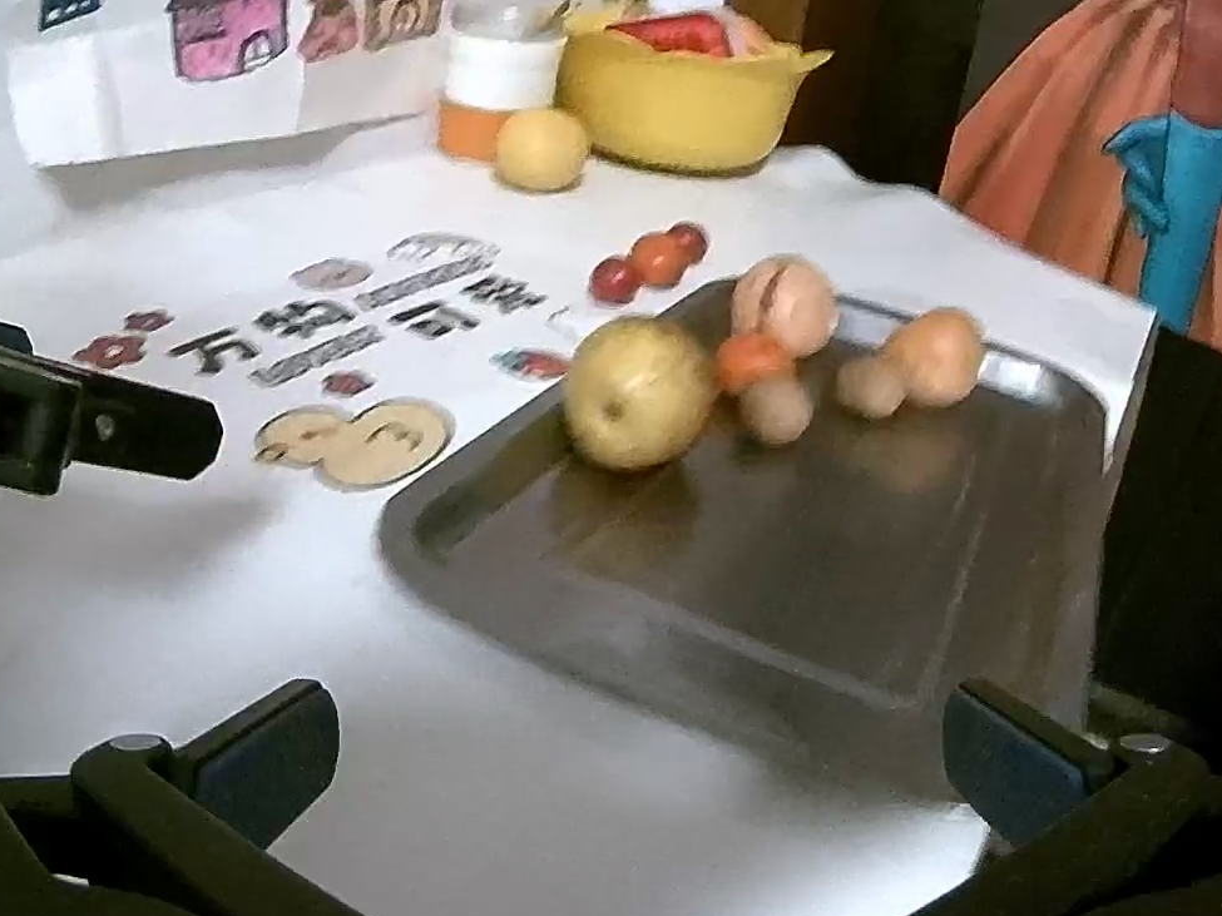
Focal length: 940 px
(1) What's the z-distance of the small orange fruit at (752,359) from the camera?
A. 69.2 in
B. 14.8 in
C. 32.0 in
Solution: B
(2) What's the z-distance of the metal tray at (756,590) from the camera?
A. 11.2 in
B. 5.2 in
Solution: A
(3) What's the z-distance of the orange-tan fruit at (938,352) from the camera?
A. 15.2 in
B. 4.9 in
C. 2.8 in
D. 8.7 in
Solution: A
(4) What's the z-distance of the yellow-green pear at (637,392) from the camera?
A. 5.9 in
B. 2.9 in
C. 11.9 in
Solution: C
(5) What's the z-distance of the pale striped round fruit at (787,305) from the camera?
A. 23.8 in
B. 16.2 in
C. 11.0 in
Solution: B
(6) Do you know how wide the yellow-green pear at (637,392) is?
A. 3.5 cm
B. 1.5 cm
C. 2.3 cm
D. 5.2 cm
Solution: D
